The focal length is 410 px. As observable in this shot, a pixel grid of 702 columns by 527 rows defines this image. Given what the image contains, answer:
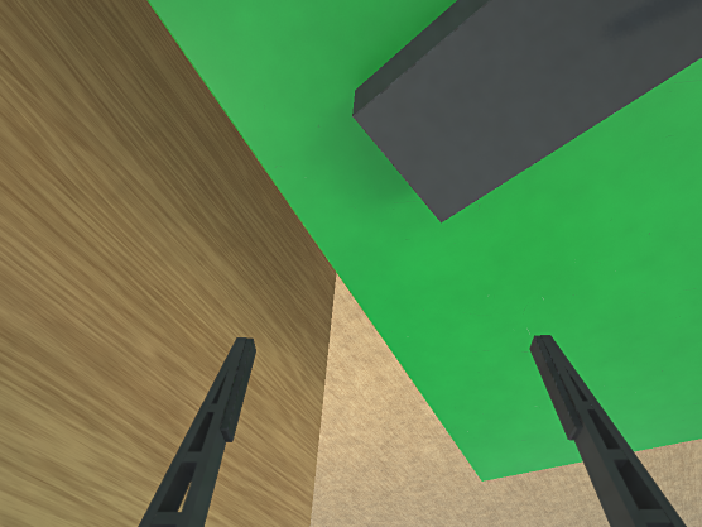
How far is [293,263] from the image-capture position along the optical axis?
1047 mm

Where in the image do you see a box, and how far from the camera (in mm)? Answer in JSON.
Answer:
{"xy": [530, 68], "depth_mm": 219}

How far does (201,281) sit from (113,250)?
164 millimetres

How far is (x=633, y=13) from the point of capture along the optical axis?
0.660 feet

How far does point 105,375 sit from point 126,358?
0.037 meters

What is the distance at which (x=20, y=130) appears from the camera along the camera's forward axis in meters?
0.505

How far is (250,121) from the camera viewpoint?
30.1cm

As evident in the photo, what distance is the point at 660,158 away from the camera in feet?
1.001

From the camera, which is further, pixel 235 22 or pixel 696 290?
pixel 696 290

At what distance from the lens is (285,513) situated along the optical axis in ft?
2.249

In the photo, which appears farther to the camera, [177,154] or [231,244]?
[231,244]

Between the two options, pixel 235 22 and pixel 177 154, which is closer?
pixel 235 22

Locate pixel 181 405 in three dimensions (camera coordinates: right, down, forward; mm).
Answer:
(-238, 198, 573)

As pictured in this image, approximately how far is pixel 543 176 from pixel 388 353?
4.863 ft

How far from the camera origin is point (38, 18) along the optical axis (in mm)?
591

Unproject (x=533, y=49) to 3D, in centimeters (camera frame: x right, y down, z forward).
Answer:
(9.6, -11.3, 21.3)

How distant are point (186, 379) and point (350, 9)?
53.1 centimetres

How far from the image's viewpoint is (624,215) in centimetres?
33.6
